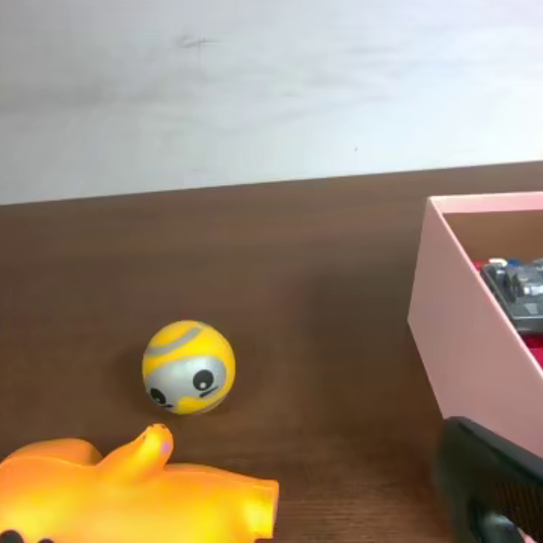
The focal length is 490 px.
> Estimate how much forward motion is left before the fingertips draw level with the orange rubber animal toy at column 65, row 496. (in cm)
~7.3 centimetres
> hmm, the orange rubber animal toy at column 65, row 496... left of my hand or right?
left
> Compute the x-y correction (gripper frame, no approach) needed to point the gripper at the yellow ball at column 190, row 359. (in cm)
left 0.9 centimetres, down 10.4 centimetres
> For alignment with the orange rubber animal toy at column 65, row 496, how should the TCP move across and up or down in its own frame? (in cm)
left 5.9 centimetres, down 10.4 centimetres
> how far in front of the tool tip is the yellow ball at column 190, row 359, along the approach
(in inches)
~6.7 inches
